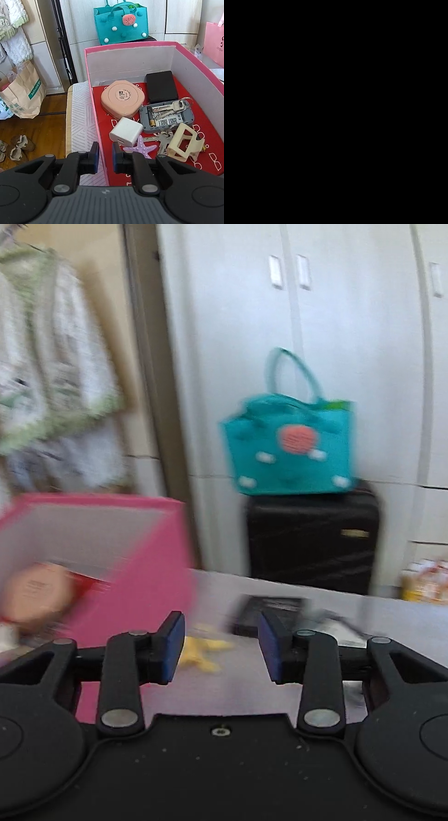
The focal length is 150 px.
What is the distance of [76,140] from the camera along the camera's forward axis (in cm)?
25.8

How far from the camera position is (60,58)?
119.0 centimetres

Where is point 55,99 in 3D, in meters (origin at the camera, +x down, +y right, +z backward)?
(-0.117, -0.517, -1.300)

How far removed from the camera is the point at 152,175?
0.234 ft

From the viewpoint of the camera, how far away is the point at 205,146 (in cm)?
21.0

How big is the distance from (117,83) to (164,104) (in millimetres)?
102

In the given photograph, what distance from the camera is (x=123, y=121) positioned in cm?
25.4

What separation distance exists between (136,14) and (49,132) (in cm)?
101.7

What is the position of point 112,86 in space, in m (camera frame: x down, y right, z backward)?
(-0.051, 0.001, -0.292)

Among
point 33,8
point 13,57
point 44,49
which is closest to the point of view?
point 33,8

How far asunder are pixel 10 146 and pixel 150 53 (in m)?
1.161

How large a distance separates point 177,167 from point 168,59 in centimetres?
30.1

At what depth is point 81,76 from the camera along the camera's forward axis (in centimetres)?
114.4

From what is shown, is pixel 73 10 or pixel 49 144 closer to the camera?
pixel 73 10

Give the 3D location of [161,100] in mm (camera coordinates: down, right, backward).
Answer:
(-23, 98, -285)

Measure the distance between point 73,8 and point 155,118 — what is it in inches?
33.77

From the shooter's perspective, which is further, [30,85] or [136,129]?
[30,85]

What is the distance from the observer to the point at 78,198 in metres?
0.053

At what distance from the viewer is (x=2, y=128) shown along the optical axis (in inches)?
43.78

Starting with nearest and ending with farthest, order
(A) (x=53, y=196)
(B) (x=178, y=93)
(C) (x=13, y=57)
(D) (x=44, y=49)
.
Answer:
(A) (x=53, y=196), (B) (x=178, y=93), (C) (x=13, y=57), (D) (x=44, y=49)

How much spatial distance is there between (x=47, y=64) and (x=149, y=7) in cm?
89.6

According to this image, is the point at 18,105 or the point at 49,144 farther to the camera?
the point at 49,144

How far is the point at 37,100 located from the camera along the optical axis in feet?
3.214
